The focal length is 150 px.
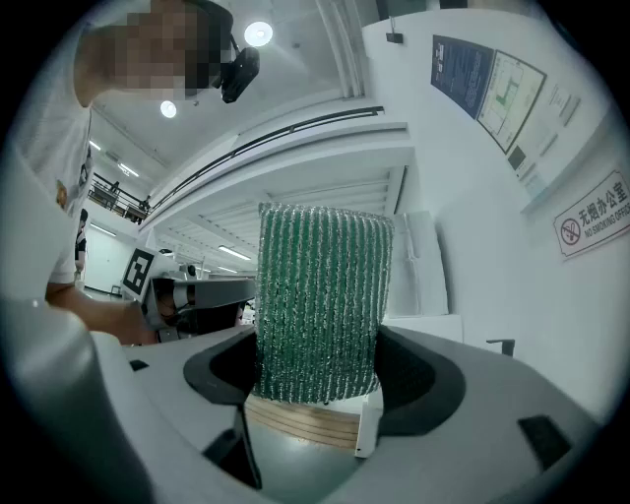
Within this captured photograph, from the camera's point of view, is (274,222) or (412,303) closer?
(274,222)

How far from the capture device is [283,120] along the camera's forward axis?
237.9 cm

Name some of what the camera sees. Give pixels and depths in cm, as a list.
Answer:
- green scrubber [317,296]: 9.4 cm

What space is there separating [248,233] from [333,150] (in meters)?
2.76

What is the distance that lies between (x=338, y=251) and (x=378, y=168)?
79.33 inches

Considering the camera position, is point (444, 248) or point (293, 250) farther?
point (444, 248)

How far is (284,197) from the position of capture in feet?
7.29

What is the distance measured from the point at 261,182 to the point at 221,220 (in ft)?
6.00

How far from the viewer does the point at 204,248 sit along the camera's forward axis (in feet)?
13.29

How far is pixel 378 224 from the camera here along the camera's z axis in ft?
0.32

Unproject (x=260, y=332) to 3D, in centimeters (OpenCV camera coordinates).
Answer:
(-3.7, 5.3, 8.8)

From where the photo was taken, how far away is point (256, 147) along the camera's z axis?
5.094 ft

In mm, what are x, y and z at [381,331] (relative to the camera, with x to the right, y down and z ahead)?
(45, 55, 92)

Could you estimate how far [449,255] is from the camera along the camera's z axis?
2.386 ft

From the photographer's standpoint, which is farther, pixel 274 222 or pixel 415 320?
pixel 415 320

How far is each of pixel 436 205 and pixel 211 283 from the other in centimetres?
124.8

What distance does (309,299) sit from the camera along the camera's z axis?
93mm

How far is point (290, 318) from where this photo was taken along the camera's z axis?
0.298 feet
